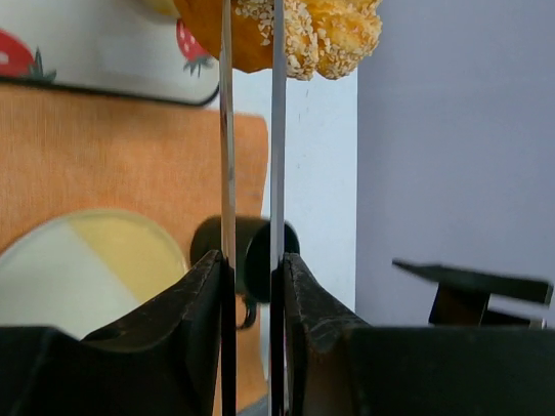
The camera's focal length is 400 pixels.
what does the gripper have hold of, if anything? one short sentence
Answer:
it's holding a golden-brown piece of bread with pale bits on top.
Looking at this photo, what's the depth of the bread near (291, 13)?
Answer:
16.1 centimeters
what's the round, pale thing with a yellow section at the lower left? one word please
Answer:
plate
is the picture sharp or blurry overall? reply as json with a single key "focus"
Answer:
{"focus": "blurry"}
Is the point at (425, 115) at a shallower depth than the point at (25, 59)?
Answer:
No
